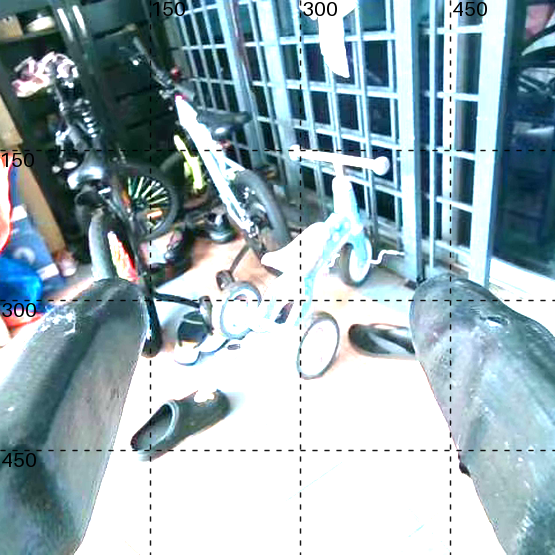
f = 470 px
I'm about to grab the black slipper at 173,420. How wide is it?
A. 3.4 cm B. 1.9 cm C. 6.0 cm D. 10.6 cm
D
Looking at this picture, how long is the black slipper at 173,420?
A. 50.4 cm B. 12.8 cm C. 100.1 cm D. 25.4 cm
D
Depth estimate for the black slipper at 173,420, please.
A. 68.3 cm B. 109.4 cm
B
